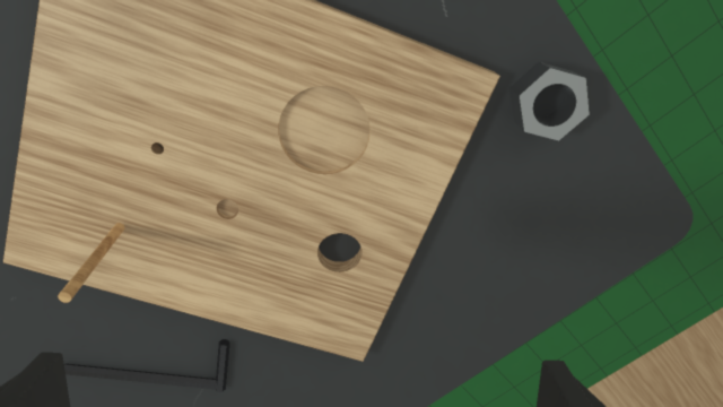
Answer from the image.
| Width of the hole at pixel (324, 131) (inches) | 1.4 |
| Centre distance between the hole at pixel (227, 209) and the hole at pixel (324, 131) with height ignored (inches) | 2.1 |
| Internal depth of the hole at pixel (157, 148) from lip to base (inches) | 0.3 |
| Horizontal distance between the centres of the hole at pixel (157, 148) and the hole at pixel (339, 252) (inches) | 3.4 |
